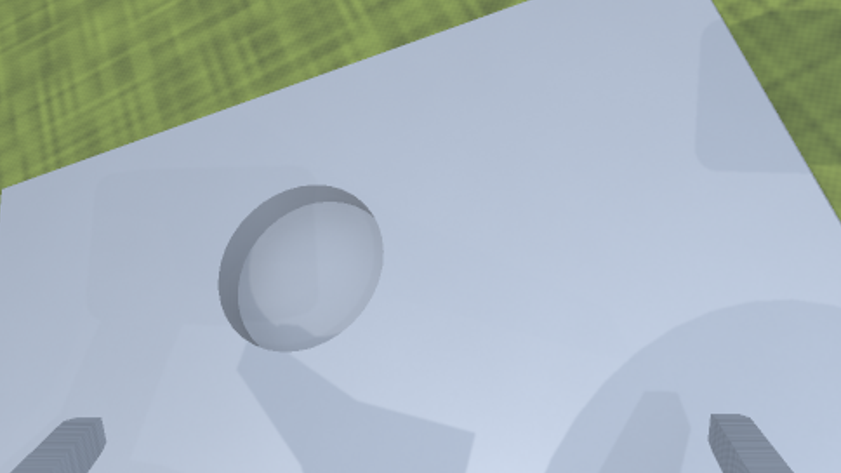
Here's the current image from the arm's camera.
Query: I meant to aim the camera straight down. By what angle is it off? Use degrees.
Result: 28
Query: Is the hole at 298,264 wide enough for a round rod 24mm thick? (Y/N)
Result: Y.
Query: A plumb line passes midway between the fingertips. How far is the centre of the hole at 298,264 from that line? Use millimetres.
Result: 49
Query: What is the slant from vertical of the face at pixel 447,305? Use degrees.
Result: 90
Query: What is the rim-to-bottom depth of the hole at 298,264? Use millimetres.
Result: 9
